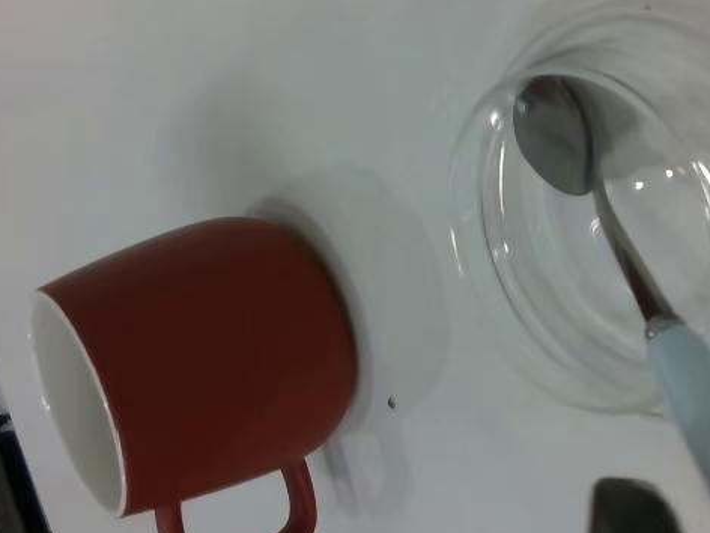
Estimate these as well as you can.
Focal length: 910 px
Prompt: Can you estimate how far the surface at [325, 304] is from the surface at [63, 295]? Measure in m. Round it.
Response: around 0.08 m

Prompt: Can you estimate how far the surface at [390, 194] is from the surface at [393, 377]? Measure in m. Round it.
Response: around 0.06 m

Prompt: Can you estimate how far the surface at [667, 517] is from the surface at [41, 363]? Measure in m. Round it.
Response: around 0.26 m

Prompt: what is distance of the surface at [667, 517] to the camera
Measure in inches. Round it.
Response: around 4 in

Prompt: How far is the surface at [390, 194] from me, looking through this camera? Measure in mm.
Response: around 272 mm

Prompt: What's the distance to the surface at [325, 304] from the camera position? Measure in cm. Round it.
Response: around 30 cm

